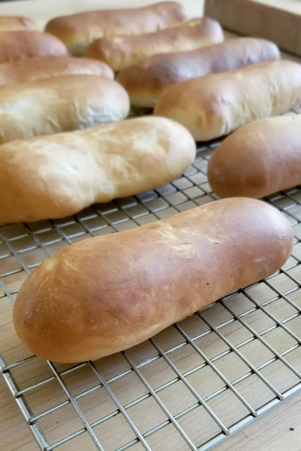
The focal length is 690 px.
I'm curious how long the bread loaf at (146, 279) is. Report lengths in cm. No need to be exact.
16 cm
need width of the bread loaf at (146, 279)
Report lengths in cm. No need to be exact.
5 cm
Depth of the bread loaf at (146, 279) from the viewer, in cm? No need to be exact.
36 cm
